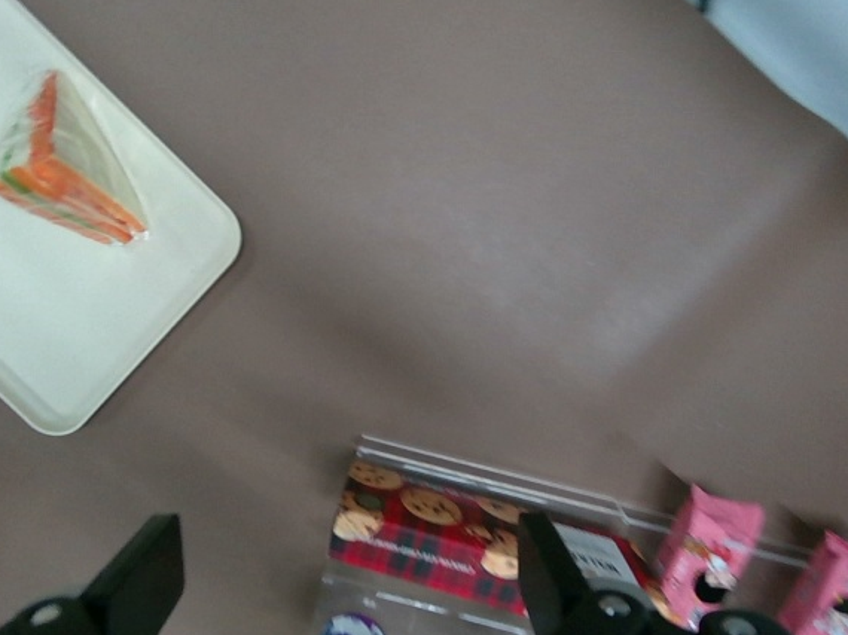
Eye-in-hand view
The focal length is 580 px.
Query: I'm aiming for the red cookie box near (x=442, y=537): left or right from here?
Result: right
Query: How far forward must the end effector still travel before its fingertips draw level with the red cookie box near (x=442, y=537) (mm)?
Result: about 223 mm
